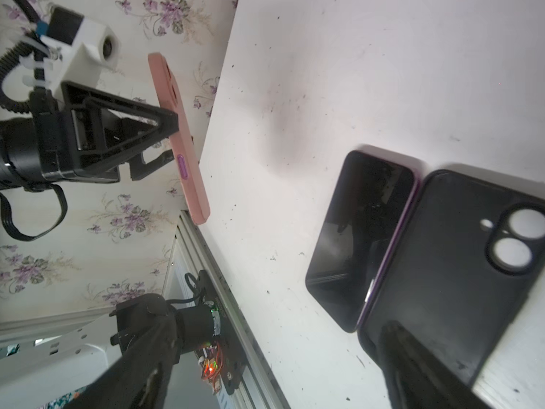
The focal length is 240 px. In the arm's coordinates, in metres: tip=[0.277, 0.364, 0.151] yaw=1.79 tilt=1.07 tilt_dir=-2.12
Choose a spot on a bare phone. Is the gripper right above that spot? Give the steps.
Bare phone: at (359, 237)
Going straight down, the gripper lands at: (424, 289)
Gap right in the picture ~ -0.047 m
Gap up in the picture ~ 0.035 m
Picture right, in the arm's axes = (cos(yaw), sin(yaw)) = (cos(1.79), sin(1.79)) = (-0.217, 0.976)
Picture up, in the arm's axes = (-sin(yaw), cos(yaw)) = (-0.976, -0.217)
Move = gap right * picture right + gap up * picture up = -0.047 * (-0.217, 0.976) + 0.035 * (-0.976, -0.217) = (-0.024, -0.053) m
Target = tip + move = (0.277, 0.364) + (-0.024, -0.053) = (0.253, 0.311) m
Distance to move = sqrt((-0.024)**2 + (-0.053)**2) = 0.058 m
Lined up (within 0.02 m)? 0.058 >= 0.02, so no
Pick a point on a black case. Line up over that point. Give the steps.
Black case: at (457, 264)
Going straight down, the gripper lands at: (424, 289)
Gap right in the picture ~ 0.022 m
Gap up in the picture ~ 0.018 m
Picture right, in the arm's axes = (cos(yaw), sin(yaw)) = (cos(1.79), sin(1.79)) = (-0.217, 0.976)
Picture up, in the arm's axes = (-sin(yaw), cos(yaw)) = (-0.976, -0.217)
Move = gap right * picture right + gap up * picture up = 0.022 * (-0.217, 0.976) + 0.018 * (-0.976, -0.217) = (-0.022, 0.018) m
Target = tip + move = (0.277, 0.364) + (-0.022, 0.018) = (0.255, 0.382) m
Distance to move = sqrt((-0.022)**2 + 0.018**2) = 0.028 m
Lined up before the move (within 0.02 m)? 0.028 >= 0.02, so no
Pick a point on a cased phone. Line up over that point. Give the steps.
Cased phone: at (186, 154)
Going straight down, the gripper lands at: (424, 289)
Gap right in the picture ~ -0.132 m
Gap up in the picture ~ 0.104 m
Picture right, in the arm's axes = (cos(yaw), sin(yaw)) = (cos(1.79), sin(1.79)) = (-0.217, 0.976)
Picture up, in the arm's axes = (-sin(yaw), cos(yaw)) = (-0.976, -0.217)
Move = gap right * picture right + gap up * picture up = -0.132 * (-0.217, 0.976) + 0.104 * (-0.976, -0.217) = (-0.073, -0.151) m
Target = tip + move = (0.277, 0.364) + (-0.073, -0.151) = (0.204, 0.213) m
Distance to move = sqrt((-0.073)**2 + (-0.151)**2) = 0.168 m
Lined up before the move (within 0.02 m)? 0.168 >= 0.02, so no
